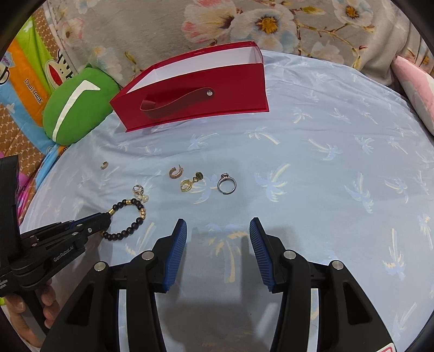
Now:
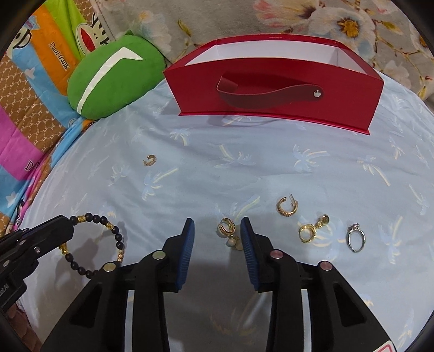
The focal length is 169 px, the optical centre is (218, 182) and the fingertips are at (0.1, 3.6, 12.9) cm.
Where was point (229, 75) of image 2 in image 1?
[151, 96]
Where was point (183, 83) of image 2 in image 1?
[124, 108]
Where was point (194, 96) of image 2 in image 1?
[132, 116]
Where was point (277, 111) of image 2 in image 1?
[188, 114]
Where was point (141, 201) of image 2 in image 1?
[98, 189]
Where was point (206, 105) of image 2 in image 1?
[141, 121]
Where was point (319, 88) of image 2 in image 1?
[210, 88]
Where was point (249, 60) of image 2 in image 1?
[161, 82]
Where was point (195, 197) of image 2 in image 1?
[125, 179]
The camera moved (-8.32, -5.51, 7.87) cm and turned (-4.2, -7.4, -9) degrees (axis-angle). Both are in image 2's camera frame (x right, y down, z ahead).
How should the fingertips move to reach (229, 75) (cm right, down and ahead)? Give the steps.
Match in image 1: (151, 96)
Lens distortion: too large to triangulate
Estimated depth ≈ 19.3 cm
Right of the camera ≈ 1.5 cm
Down from the camera ≈ -14.4 cm
Offset = (right, down, depth) − fingertips = (1.5, -14.4, 19.3) − (0.1, 3.6, 12.9) = (1.4, -18.0, 6.4) cm
Would closing now pinch that exact spot? no
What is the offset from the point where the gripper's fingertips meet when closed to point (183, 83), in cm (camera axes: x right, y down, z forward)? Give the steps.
Match in image 1: (124, 108)
Lens distortion: too large to triangulate
Estimated depth ≈ 22.7 cm
Right of the camera ≈ -5.4 cm
Down from the camera ≈ -15.4 cm
Offset = (right, down, depth) − fingertips = (-5.4, -15.4, 22.7) − (0.1, 3.6, 12.9) = (-5.5, -19.0, 9.8) cm
Would closing now pinch that exact spot? no
